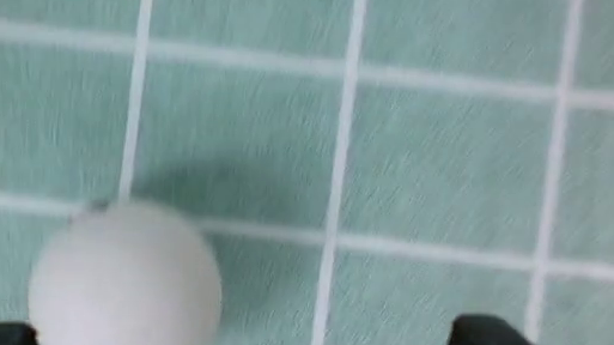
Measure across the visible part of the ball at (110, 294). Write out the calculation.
Real size ≈ 4.1 cm
Endpoints: (28, 294), (222, 294)
Size in pixels = 222 - 28 = 194 px
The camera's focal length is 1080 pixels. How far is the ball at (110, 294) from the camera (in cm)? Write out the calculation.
Distance from the camera = focal length · real size / size in pixels = 1080 · 4.1 / 194 = 22.8 cm
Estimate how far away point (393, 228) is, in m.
0.254
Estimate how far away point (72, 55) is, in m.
0.251
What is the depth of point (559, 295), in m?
0.255
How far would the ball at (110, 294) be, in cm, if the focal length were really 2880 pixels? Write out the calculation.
Distance from the camera = focal length · real size / size in pixels = 2880 · 4.1 / 194 = 60.9 cm
